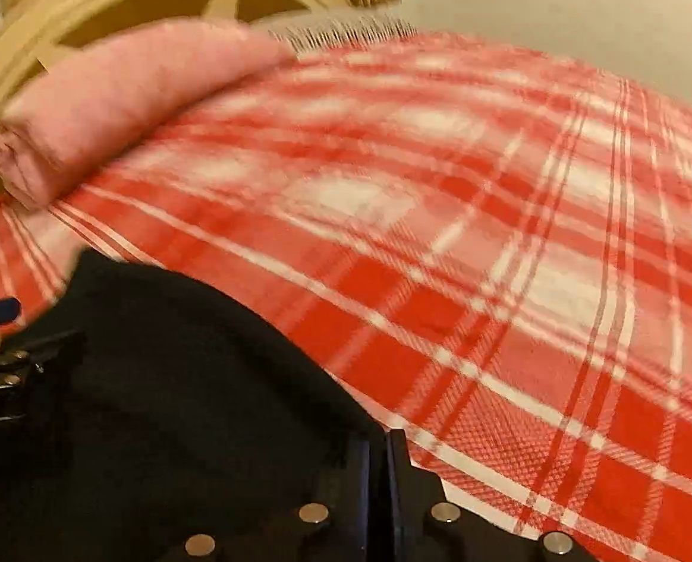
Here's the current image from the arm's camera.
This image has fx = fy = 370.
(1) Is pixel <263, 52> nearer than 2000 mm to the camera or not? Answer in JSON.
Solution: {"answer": true}
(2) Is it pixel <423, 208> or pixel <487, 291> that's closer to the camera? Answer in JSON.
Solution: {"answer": "pixel <487, 291>"}
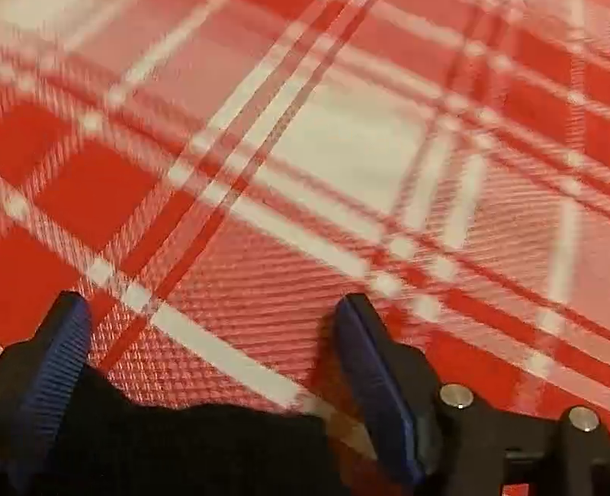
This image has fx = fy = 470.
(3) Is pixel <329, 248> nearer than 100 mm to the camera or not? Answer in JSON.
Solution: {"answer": false}
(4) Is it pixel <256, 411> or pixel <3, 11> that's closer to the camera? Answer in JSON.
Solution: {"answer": "pixel <256, 411>"}
